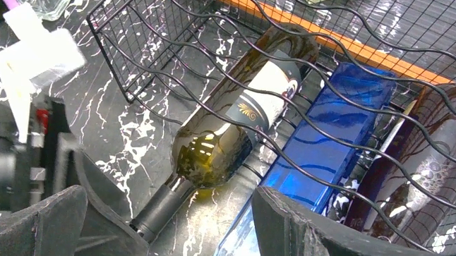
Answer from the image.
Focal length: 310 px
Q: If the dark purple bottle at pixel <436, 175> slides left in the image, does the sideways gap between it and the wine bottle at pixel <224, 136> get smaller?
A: yes
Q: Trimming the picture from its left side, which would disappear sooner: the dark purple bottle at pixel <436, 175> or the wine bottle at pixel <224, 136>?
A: the wine bottle
